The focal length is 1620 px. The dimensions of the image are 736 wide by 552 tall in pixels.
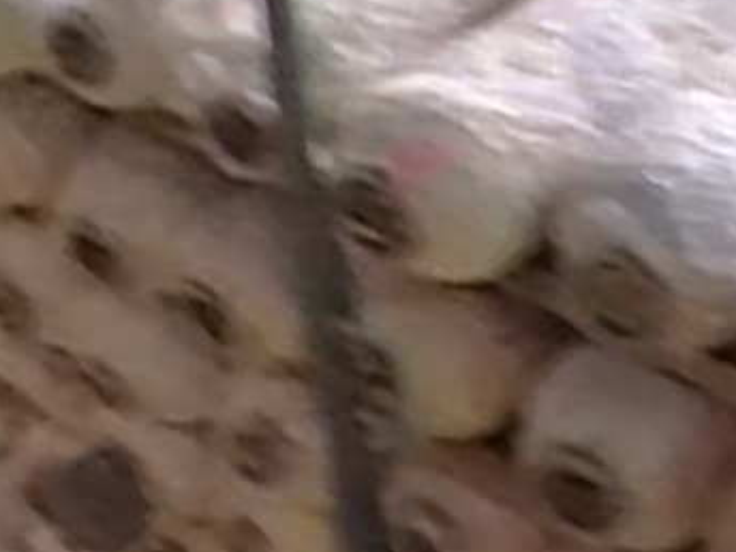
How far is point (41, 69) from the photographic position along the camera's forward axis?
1.275 m

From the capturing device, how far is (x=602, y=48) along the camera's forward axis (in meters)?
1.025

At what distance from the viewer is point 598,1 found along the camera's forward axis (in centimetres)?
106.6

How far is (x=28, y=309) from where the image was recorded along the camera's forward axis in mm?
1395

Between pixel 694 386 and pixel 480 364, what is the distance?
16.5 centimetres

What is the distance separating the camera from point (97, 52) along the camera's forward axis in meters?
1.188

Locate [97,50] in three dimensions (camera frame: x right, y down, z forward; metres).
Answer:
(-0.189, -0.160, 1.186)

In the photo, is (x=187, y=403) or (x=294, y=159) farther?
(x=187, y=403)

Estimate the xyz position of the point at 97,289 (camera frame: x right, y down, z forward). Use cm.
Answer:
(-21.1, 1.1, 132.1)

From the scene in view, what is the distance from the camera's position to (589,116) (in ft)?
3.230

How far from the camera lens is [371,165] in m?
1.000

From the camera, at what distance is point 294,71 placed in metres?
1.023

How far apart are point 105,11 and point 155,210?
148 mm

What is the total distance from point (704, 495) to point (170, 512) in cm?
55.0

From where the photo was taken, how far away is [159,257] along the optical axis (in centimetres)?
121.3

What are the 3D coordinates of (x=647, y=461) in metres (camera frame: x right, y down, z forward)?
(0.170, 0.113, 0.979)

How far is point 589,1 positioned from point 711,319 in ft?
0.826

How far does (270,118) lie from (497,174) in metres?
0.163

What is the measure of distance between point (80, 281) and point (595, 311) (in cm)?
50.7
